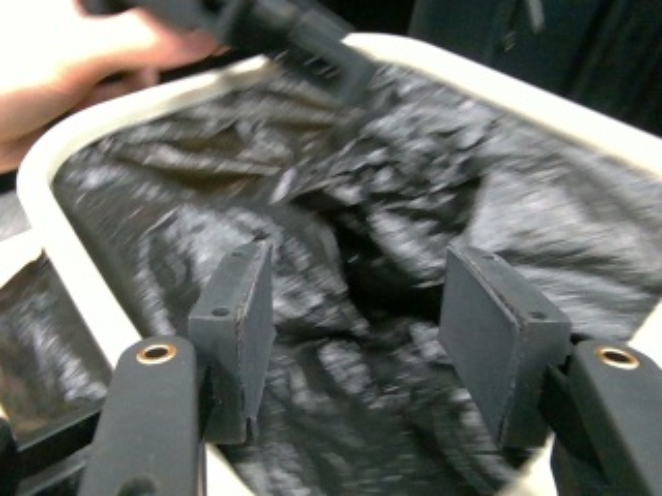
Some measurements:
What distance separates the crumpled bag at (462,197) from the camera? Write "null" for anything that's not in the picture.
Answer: About 13.6 cm.
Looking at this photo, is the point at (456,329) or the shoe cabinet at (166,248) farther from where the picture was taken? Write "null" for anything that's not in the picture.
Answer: null
